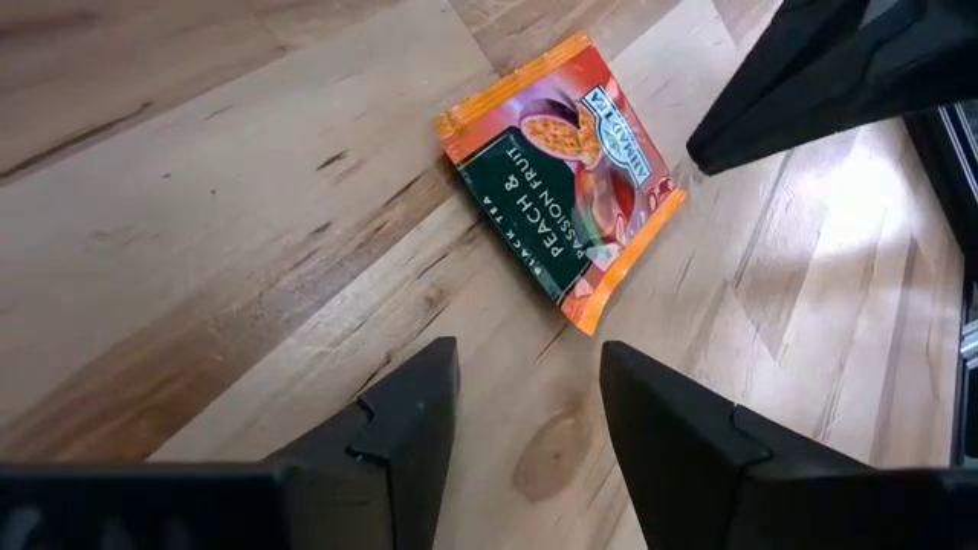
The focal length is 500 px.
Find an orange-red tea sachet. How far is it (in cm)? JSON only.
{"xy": [564, 165], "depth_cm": 13.6}
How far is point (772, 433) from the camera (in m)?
0.07
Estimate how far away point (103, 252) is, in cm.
7.9
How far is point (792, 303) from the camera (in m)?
0.21
